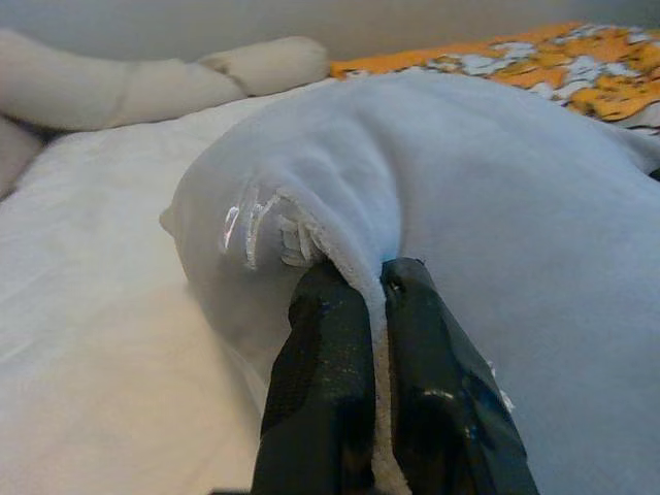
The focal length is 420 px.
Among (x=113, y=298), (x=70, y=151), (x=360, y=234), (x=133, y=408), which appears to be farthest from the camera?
(x=70, y=151)

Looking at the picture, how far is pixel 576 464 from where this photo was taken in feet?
0.24

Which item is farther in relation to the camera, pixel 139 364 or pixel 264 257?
pixel 139 364

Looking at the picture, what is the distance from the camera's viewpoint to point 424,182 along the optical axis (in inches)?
4.70

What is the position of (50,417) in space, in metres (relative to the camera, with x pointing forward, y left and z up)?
(0.315, 0.211, -0.123)

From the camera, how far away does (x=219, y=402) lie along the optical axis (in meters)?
0.31

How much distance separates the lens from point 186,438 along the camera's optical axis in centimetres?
28.8

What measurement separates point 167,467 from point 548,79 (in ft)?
3.00

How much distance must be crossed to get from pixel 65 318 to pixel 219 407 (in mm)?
212

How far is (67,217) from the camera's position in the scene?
59.2 centimetres

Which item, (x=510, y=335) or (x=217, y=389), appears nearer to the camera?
(x=510, y=335)

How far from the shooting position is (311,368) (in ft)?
0.21

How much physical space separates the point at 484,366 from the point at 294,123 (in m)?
0.10

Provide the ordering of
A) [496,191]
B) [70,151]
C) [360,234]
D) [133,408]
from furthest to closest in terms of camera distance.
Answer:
[70,151] → [133,408] → [496,191] → [360,234]

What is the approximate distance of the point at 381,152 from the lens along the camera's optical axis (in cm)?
12.5

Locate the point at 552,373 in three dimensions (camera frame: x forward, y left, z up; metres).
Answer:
(0.083, -0.043, -0.024)

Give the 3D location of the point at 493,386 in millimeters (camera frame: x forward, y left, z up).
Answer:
(66, -25, -21)

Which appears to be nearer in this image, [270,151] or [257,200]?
[257,200]

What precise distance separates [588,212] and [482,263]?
35mm

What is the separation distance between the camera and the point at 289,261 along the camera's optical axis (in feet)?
0.33

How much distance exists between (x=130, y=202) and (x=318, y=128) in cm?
55.4

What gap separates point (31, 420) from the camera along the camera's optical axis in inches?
12.39
